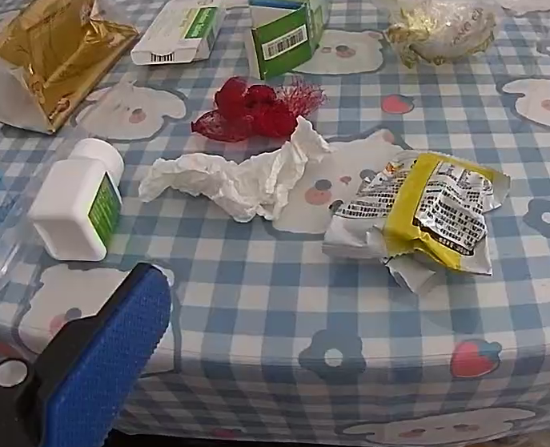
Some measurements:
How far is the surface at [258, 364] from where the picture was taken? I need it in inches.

9.0

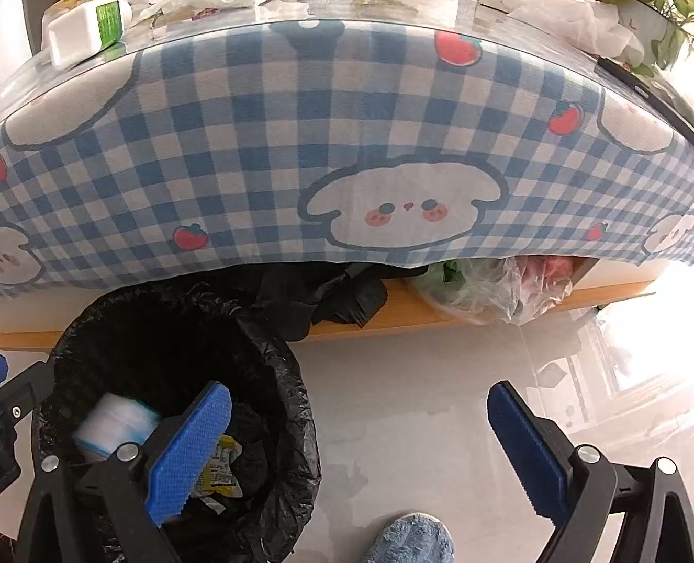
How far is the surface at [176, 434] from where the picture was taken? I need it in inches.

2.9

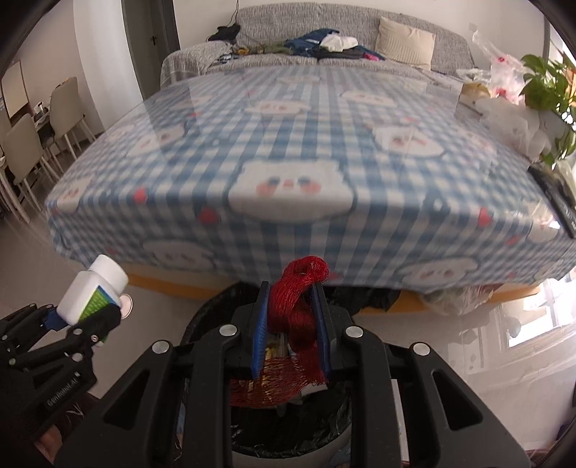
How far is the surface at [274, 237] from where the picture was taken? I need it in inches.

8.1

